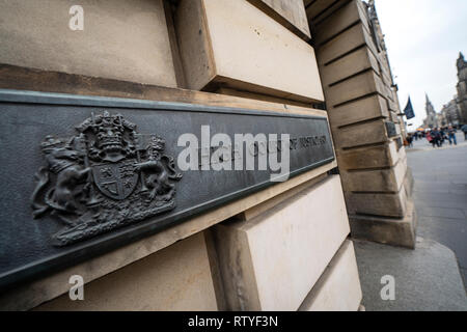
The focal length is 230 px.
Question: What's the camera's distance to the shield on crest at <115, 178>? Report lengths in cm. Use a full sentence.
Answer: The shield on crest at <115, 178> sits 42.0 cm from the camera.

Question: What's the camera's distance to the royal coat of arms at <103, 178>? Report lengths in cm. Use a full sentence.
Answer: The royal coat of arms at <103, 178> sits 40.9 cm from the camera.

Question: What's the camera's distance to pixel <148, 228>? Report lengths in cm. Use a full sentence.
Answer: Pixel <148, 228> sits 43.3 cm from the camera.

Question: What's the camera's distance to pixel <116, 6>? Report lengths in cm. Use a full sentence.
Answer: Pixel <116, 6> sits 55.6 cm from the camera.

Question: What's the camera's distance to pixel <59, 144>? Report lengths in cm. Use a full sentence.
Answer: Pixel <59, 144> sits 38.2 cm from the camera.

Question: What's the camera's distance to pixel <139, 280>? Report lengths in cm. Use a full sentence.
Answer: Pixel <139, 280> sits 48.4 cm from the camera.

